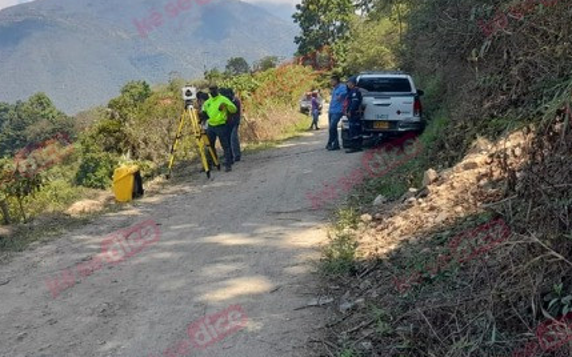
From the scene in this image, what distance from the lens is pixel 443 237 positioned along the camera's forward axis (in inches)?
200

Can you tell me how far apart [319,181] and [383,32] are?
87.1 ft

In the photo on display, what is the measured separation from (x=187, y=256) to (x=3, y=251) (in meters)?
3.07

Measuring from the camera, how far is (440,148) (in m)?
8.92

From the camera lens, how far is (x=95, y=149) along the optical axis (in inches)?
562

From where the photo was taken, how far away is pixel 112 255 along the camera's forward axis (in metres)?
6.95

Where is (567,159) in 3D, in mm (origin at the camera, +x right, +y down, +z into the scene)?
(1705, -115, 3393)

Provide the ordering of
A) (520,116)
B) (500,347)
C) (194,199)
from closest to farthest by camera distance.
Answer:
(500,347)
(520,116)
(194,199)

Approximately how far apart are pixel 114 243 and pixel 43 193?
5.26m

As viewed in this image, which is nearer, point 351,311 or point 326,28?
point 351,311

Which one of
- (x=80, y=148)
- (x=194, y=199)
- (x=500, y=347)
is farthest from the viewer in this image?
(x=80, y=148)

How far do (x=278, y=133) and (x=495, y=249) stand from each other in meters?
15.5

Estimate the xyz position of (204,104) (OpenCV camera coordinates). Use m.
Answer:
(-1.82, -1.63, 11.74)

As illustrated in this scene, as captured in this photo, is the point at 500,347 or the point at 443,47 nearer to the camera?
the point at 500,347

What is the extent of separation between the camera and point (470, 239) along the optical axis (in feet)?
14.8

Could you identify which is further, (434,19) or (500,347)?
(434,19)

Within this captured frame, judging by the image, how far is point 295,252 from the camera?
6259mm

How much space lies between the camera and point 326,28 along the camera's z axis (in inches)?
1829

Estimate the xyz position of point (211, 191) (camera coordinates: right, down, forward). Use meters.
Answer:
(-1.50, 0.26, 10.52)

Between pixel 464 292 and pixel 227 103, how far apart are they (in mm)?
8470

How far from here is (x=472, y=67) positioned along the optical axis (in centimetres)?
839

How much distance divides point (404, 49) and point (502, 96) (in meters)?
17.0

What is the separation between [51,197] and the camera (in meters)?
11.6
